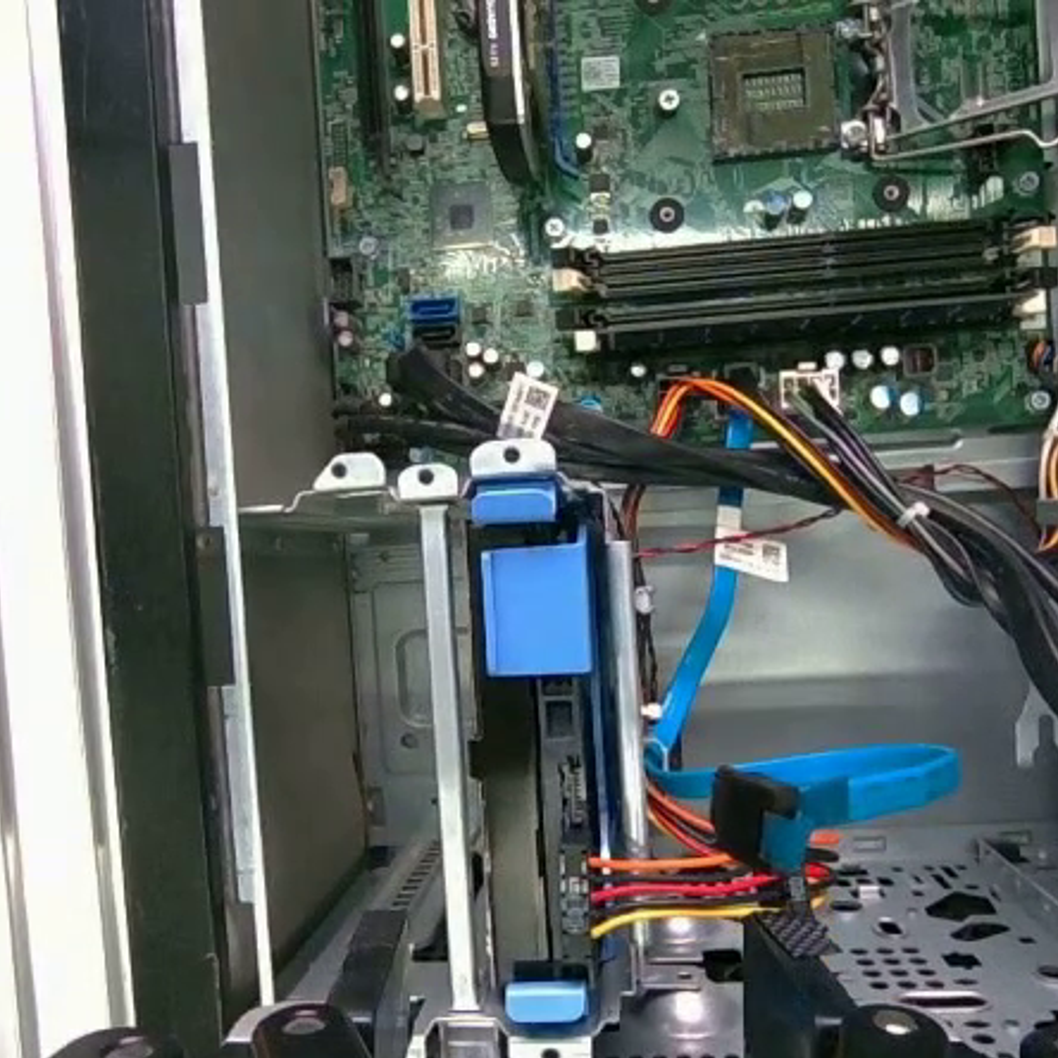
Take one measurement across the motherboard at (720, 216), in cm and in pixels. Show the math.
True size: about 24.4 cm
Edges: (327, 216), (1047, 216)
Size in pixels = 1047 - 327 = 720 px
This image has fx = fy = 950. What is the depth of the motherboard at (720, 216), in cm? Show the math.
Depth = focal length * true size / size in pixels = 950 * 24.4 / 720 = 32.2 cm
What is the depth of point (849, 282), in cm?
31.5
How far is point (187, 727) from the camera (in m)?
0.185
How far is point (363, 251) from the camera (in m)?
0.336
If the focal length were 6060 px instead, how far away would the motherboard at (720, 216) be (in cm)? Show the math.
Depth = focal length * true size / size in pixels = 6060 * 24.4 / 720 = 205.4 cm
